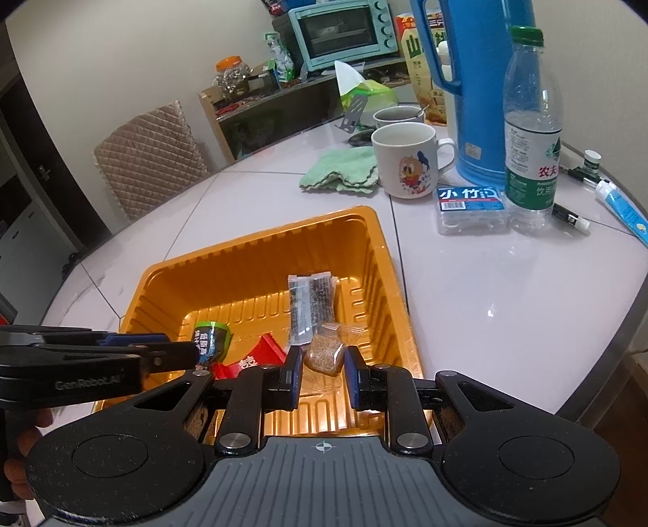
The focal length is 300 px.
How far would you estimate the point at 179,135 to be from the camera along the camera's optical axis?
1024mm

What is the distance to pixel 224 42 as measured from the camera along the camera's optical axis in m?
1.009

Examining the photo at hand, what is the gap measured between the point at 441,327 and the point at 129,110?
1.502 m

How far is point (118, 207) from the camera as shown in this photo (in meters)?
1.271

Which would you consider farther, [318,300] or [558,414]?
[318,300]

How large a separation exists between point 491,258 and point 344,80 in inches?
20.39

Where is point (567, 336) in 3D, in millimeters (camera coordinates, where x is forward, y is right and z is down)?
(203, 219, 51)

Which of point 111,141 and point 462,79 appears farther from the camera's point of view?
point 111,141

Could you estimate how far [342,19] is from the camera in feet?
3.004

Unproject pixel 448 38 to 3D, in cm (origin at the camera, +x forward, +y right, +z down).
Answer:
(25.6, 15.3, -29.3)

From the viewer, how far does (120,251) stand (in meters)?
0.540

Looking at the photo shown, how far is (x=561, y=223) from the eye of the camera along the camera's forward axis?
11.25 inches

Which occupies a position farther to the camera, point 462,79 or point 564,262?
point 462,79

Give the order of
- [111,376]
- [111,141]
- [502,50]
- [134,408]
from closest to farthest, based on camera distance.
[134,408], [111,376], [502,50], [111,141]

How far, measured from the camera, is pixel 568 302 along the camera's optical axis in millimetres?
224

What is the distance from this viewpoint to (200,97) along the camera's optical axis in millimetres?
878

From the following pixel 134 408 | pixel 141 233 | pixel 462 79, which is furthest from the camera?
pixel 141 233

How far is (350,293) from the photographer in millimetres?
302

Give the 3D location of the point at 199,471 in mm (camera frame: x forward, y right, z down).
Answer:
(45, -23, 36)

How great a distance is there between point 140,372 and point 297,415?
0.452 ft

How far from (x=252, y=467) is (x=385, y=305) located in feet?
0.579

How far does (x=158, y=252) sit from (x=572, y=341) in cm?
59.6

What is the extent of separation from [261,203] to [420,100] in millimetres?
384
